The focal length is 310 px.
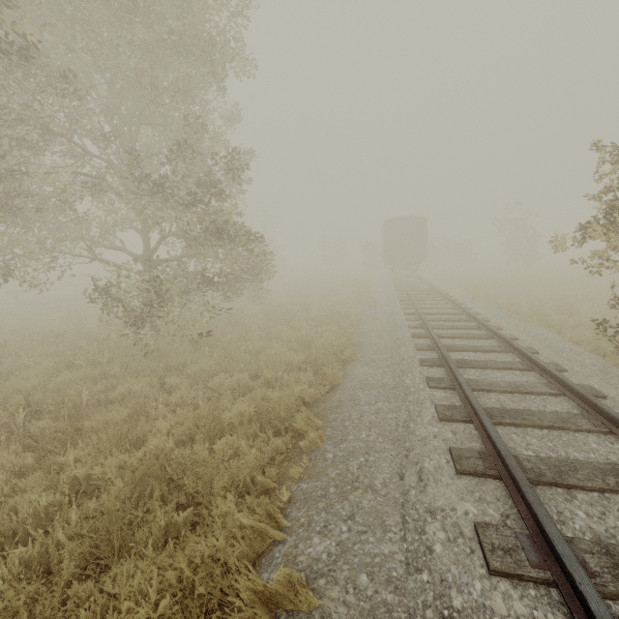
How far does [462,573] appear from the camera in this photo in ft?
7.36

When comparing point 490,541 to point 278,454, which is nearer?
point 490,541

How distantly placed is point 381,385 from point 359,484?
2.60 metres

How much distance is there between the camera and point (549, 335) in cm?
850

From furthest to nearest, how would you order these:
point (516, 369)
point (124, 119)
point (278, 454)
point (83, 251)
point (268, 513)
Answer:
point (83, 251) > point (124, 119) > point (516, 369) > point (278, 454) > point (268, 513)

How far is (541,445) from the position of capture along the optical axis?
11.9 ft

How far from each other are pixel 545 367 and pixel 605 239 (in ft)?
7.43

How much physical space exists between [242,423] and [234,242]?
5042mm

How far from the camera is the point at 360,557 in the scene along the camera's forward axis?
2533 mm

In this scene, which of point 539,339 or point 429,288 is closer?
point 539,339

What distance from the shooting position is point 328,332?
962 cm

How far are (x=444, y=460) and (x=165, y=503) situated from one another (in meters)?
3.33

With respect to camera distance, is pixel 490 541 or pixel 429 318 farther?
pixel 429 318

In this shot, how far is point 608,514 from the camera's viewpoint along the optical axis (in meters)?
2.68

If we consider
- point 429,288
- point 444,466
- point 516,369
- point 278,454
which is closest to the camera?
point 444,466

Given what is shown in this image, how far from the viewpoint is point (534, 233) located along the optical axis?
3070 cm

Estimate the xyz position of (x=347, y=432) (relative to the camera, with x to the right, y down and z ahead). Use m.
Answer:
(0.53, 1.73, 4.33)

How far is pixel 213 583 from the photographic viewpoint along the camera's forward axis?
8.05 feet

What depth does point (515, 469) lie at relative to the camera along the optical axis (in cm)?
292

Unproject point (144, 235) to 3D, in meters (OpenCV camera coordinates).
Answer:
(-5.44, -2.44, 10.22)

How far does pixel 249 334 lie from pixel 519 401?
7.83 m

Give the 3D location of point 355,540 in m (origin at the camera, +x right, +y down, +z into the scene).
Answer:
(0.40, 2.00, 2.69)
